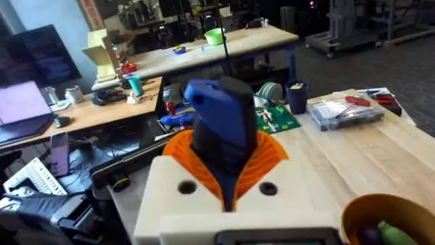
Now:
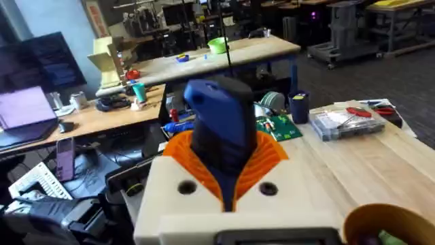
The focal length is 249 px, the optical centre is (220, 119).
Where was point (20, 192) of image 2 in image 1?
[10, 189]
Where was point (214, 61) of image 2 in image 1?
[211, 53]
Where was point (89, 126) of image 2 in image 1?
[85, 120]
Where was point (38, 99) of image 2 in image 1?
[32, 94]
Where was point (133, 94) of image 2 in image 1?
[129, 87]
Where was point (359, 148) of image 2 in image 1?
[357, 138]
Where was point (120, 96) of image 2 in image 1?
[116, 90]
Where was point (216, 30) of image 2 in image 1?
[213, 21]
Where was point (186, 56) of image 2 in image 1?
[183, 48]
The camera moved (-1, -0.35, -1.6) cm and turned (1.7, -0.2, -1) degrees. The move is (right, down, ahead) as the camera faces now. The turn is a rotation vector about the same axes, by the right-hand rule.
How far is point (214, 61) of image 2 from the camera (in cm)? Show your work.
Match in image 1: (211, 53)
Lens distortion: small
Without the rotation = (211, 53) rotated by (-1.7, 0.2, 1) degrees = (213, 61)
Parallax in x = 213 − 214 = -1 px, too small to triangulate
Estimated depth ≈ 224.1 cm
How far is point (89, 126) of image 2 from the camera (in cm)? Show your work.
Match in image 1: (85, 120)
Lens distortion: small
Without the rotation = (85, 120) rotated by (-1.7, 0.2, 1) degrees = (86, 125)
Parallax in x = 86 − 89 = -3 px, too small to triangulate
Estimated depth ≈ 150.5 cm
